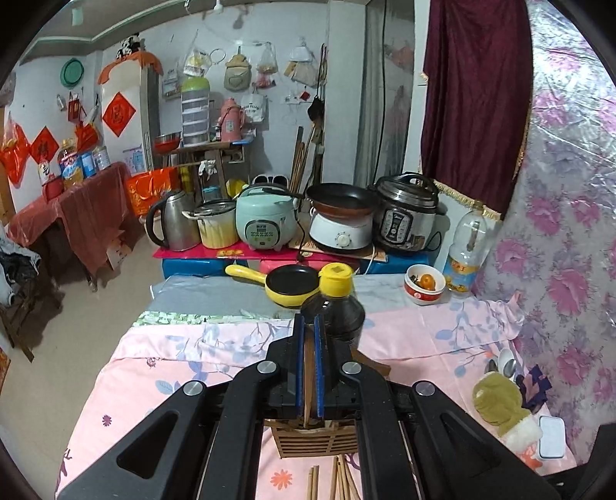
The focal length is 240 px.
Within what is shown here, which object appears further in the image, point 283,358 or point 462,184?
point 462,184

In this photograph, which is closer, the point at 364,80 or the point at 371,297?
the point at 371,297

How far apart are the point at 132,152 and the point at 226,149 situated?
3.101 ft

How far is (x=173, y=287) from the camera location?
65.5cm

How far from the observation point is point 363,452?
0.152 ft

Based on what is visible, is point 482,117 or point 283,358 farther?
point 482,117

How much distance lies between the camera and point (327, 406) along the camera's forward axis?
0.068m

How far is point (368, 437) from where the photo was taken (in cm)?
4.9

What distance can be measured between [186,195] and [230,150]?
1163 millimetres

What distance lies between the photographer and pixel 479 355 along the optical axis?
1.351 feet

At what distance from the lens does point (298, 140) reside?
2.006 metres

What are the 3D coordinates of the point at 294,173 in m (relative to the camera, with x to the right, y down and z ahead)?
(-0.138, -0.842, 2.146)

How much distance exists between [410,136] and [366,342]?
1042 millimetres

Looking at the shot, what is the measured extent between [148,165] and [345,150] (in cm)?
181.2

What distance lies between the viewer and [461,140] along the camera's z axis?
64.4 centimetres

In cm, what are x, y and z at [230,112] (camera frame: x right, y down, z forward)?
(-60.9, -115.4, 149.5)

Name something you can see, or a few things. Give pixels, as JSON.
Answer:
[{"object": "thin wooden chopstick", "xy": [307, 400]}]

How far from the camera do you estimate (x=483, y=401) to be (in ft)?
0.898
